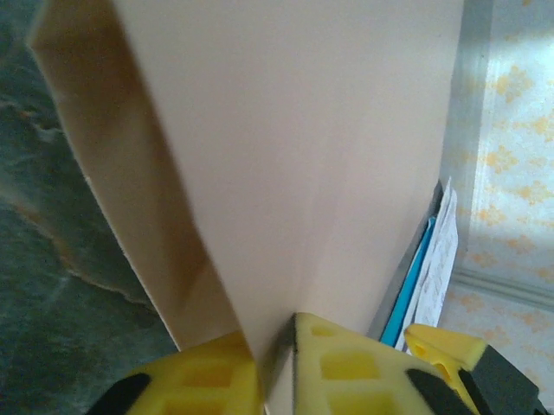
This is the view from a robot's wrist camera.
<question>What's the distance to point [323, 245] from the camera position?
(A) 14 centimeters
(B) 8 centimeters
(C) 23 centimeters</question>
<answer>(A)</answer>
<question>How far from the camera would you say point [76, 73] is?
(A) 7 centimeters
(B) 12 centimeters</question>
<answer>(A)</answer>
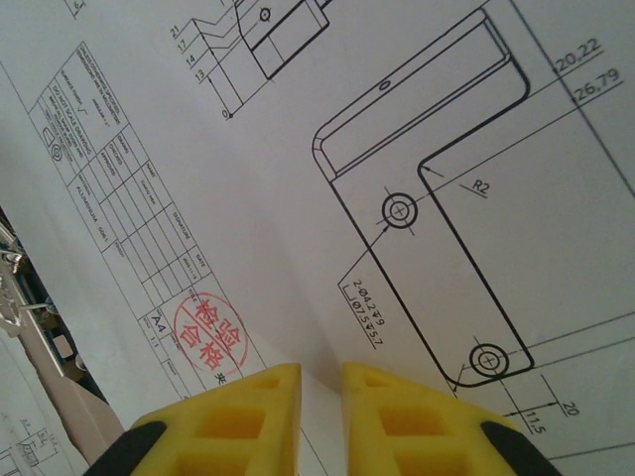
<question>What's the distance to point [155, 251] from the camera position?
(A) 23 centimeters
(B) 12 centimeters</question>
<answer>(B)</answer>
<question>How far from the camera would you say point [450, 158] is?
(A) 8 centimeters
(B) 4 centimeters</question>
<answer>(A)</answer>
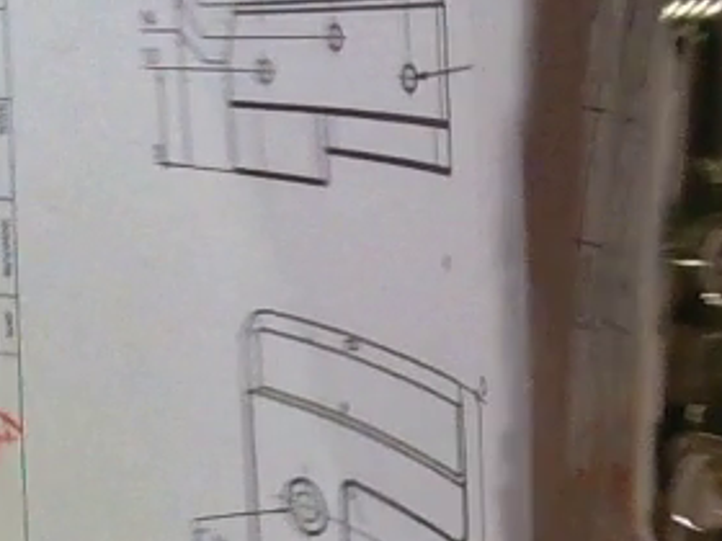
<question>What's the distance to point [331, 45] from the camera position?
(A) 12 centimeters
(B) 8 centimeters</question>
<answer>(A)</answer>
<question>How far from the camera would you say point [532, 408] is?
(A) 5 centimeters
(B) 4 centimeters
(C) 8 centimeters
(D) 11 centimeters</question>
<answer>(D)</answer>
